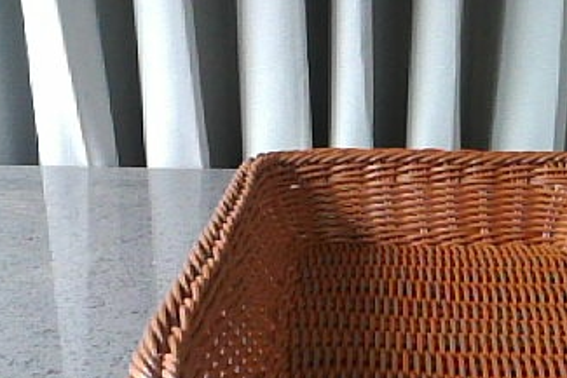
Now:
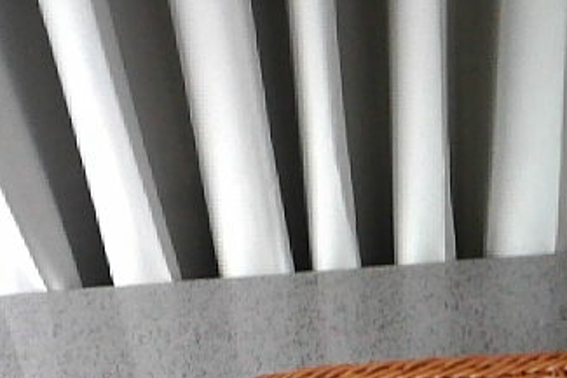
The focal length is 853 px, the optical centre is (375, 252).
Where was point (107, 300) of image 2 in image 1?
[140, 177]
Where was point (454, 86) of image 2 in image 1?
[468, 4]
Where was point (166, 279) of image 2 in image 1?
[196, 164]
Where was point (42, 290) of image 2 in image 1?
[84, 164]
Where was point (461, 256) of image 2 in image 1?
hidden
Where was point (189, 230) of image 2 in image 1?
[222, 125]
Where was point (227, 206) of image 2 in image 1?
[260, 97]
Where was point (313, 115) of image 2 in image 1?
[344, 12]
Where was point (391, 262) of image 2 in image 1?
hidden
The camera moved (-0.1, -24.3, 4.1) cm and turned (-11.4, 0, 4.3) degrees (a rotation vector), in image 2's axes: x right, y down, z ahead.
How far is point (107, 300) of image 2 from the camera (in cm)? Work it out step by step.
Same point in image 1: (140, 177)
Lens distortion: small
Corrected for the turn = (140, 177) rotated by (11.4, 0, -4.3) degrees = (120, 20)
Parallax in y = 20 - 300 = -280 px
Pixels from centre = 20 - 252 = -232 px
Depth = (focal length · move down - pixels from centre · move ahead) / parallax = (853 · (-24.3) - (-232) · 4.1) / (-280) = (-20727.9 - (-951.2)) / (-280) = -19776.7 / (-280) = 70.6 cm
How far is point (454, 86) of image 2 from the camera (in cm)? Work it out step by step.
Same point in image 1: (468, 4)
Lens distortion: small
Corrected for the turn = (468, 4) rotated by (11.4, 0, -4.3) degrees = (449, -201)
Parallax in y = -201 - 86 = -287 px
Pixels from centre = -201 - 252 = -453 px
Depth = (focal length · move down - pixels from centre · move ahead) / parallax = (853 · (-24.3) - (-453) · 4.1) / (-287) = (-20727.9 - (-1857.3)) / (-287) = -18870.6 / (-287) = 65.8 cm
